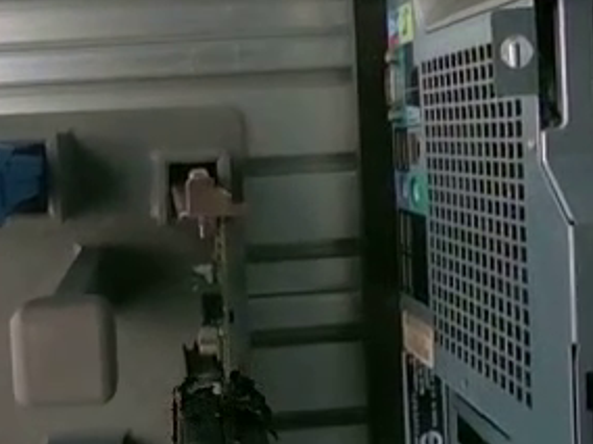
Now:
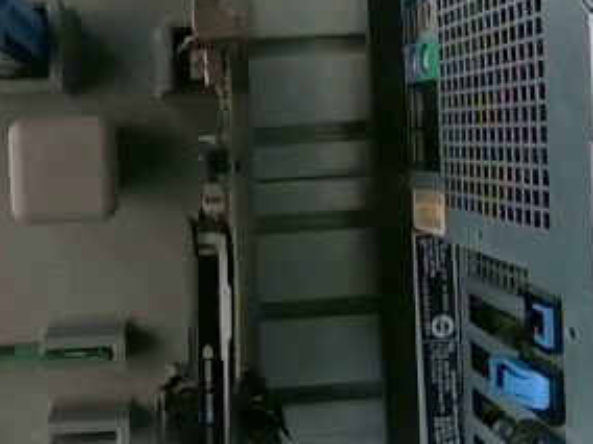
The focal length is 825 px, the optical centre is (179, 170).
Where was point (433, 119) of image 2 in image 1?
[422, 253]
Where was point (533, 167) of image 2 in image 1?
[516, 343]
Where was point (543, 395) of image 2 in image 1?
out of view
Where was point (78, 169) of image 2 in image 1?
[77, 358]
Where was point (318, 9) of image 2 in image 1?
[311, 129]
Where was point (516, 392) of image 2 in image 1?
out of view
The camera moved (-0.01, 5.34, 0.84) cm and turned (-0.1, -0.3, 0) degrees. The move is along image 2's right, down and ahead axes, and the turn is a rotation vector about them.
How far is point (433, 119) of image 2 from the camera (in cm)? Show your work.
Match in image 1: (422, 253)
Lens distortion: small
Corrected for the turn = (422, 253) rotated by (0.1, 0.3, 0) degrees = (427, 252)
Disparity in y = 252 - 119 = 133 px
Pixels from centre = 252 - 170 = 82 px
Depth = (focal length · move down - pixels from centre · move ahead) / disparity = (825 · 5.34 - 82 · 0.84) / 133 = (4405.5 - 68.88) / 133 = 4336.62 / 133 = 32.6 cm
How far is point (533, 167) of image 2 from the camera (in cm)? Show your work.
Match in image 1: (516, 343)
Lens distortion: small
Corrected for the turn = (516, 343) rotated by (0.1, 0.3, 0) degrees = (521, 342)
Disparity in y = 342 - 167 = 175 px
Pixels from centre = 342 - 170 = 172 px
Depth = (focal length · move down - pixels from centre · move ahead) / disparity = (825 · 5.34 - 172 · 0.84) / 175 = (4405.5 - 144.48) / 175 = 4261.02 / 175 = 24.3 cm
